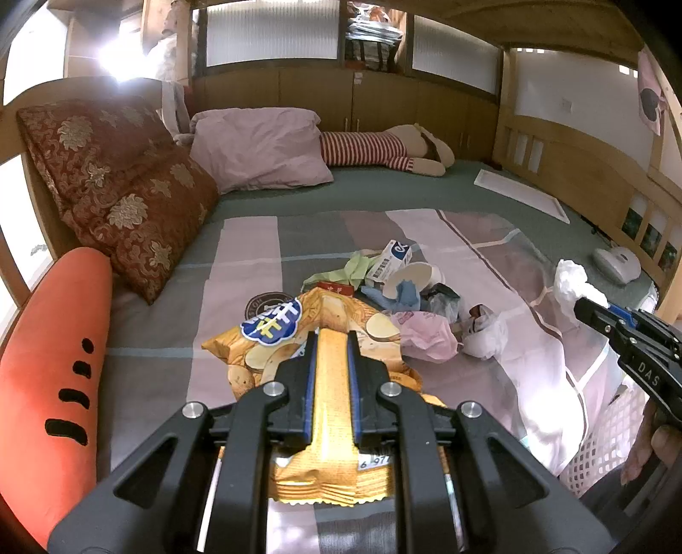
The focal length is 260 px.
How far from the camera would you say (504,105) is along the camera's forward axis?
1201mm

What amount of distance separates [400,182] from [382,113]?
0.643 m

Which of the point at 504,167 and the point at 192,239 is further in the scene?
the point at 504,167

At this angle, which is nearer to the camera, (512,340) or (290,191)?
(512,340)

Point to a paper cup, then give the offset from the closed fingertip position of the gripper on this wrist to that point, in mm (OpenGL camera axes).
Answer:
[416, 277], offset (114, 31, -208)

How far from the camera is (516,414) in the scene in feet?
0.765

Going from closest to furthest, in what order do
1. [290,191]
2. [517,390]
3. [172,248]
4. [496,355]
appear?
[517,390]
[496,355]
[172,248]
[290,191]

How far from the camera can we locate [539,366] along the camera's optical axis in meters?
0.282

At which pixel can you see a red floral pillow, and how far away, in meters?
(124, 192), 0.343 meters

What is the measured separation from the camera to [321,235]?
21.79 inches

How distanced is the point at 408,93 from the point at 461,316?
1370 mm

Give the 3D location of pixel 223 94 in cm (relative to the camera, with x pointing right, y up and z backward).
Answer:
(-53.5, 89.9, -100.5)

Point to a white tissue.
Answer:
(571, 284)

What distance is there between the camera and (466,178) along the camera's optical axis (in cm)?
104.6

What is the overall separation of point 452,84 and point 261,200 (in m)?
1.434

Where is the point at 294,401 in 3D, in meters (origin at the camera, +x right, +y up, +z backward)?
(-0.011, -0.038, -0.073)

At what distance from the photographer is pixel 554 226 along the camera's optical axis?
0.719 metres

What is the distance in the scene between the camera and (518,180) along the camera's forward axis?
1.189 m

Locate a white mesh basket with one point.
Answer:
(605,439)

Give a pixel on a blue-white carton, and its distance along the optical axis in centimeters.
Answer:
(394,256), 46.4 centimeters

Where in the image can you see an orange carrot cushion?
(51, 384)

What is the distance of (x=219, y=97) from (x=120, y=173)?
988mm

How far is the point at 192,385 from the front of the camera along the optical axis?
10.42 inches
